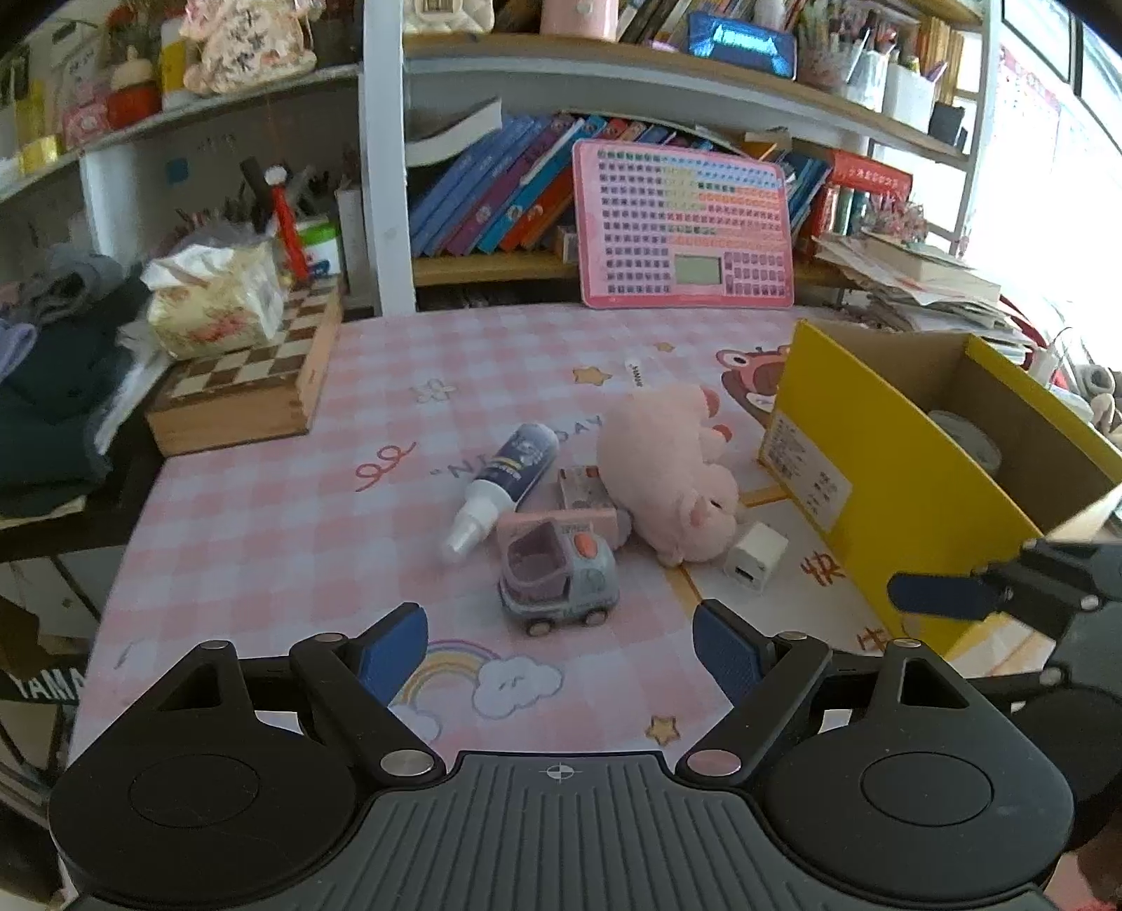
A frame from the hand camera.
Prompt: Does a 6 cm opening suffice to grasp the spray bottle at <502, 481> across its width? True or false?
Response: true

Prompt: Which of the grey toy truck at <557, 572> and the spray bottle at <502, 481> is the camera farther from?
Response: the spray bottle

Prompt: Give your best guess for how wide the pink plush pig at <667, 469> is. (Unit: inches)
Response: 3 in

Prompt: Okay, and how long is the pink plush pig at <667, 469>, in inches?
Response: 4 in

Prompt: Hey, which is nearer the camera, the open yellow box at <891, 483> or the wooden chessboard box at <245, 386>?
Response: the open yellow box

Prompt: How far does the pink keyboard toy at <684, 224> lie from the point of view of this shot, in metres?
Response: 0.59 m

